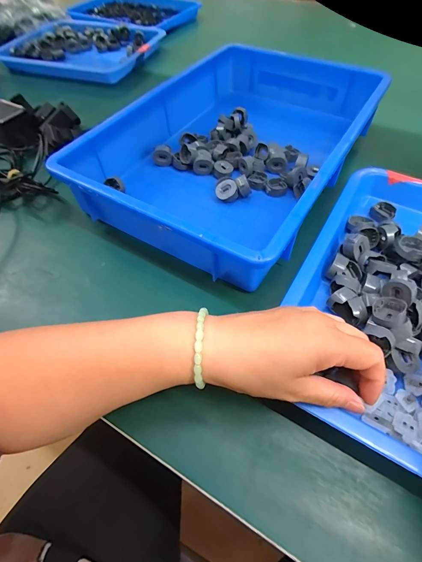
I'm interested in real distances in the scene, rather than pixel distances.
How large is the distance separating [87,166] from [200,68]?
0.27 m

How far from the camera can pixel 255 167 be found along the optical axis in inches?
16.30

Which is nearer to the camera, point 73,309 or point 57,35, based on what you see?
point 73,309

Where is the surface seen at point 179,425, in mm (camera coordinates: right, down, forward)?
(-26, 119, 249)

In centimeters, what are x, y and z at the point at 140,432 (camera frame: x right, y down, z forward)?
(-5.7, 12.3, 24.5)

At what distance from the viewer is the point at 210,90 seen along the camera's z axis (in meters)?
0.54

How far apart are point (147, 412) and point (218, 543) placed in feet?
2.48

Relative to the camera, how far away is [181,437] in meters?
0.24

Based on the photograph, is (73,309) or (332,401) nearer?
(332,401)

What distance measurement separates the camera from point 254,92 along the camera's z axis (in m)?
0.57

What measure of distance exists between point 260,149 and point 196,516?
2.873 feet

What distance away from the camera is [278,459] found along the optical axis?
0.24 meters

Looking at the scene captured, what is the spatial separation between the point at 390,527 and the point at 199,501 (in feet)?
2.38

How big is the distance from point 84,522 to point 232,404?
344 millimetres

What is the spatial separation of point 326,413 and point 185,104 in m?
0.49

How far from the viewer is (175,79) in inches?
17.80

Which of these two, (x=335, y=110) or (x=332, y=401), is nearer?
(x=332, y=401)

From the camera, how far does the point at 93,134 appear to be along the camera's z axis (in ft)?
1.21

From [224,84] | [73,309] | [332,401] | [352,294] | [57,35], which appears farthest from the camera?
[57,35]

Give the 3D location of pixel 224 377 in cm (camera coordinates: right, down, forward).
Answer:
(0.9, 6.6, 20.5)

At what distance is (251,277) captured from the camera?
0.30 meters

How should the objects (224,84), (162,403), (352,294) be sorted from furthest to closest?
1. (224,84)
2. (352,294)
3. (162,403)

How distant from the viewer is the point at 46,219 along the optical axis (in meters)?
0.40
